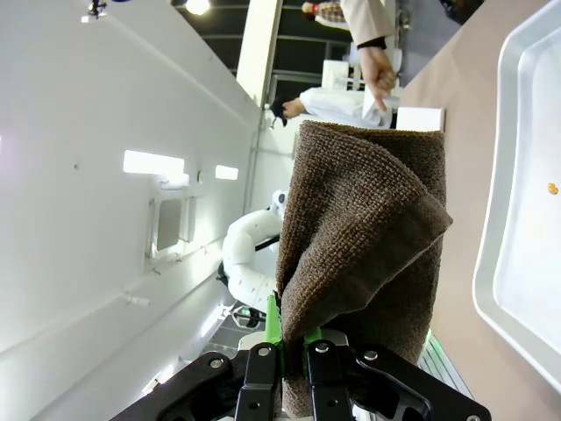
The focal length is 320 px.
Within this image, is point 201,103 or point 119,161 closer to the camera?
point 119,161

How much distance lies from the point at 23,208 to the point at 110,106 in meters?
1.039

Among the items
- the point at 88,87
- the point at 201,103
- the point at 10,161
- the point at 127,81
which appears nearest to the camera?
the point at 10,161

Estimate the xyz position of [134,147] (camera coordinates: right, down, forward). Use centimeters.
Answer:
(-121.9, -57.7, 244.5)

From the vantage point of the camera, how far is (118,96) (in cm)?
213.0

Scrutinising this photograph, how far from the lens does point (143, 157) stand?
259.9cm

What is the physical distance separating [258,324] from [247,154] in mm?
3593

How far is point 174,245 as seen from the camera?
3353 mm

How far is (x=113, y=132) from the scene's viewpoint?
215.4 cm

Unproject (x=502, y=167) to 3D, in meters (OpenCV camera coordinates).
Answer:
(0.279, -0.062, 0.332)

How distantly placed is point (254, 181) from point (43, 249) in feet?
14.053

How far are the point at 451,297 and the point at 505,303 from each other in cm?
17.2

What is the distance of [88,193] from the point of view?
6.439 ft

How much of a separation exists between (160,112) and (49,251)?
1.681m

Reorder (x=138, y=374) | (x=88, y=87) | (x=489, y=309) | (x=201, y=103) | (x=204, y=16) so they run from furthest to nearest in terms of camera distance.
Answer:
(x=204, y=16) → (x=201, y=103) → (x=138, y=374) → (x=88, y=87) → (x=489, y=309)

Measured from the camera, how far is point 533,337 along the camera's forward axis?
0.230 metres

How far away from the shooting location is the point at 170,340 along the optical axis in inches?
132.52

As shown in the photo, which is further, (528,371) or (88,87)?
(88,87)

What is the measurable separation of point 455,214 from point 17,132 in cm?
197.2

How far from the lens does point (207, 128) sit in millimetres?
3817

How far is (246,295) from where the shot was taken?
103.6 cm

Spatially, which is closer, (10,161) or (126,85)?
(10,161)

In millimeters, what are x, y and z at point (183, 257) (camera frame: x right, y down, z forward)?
(-1118, 466, 3565)
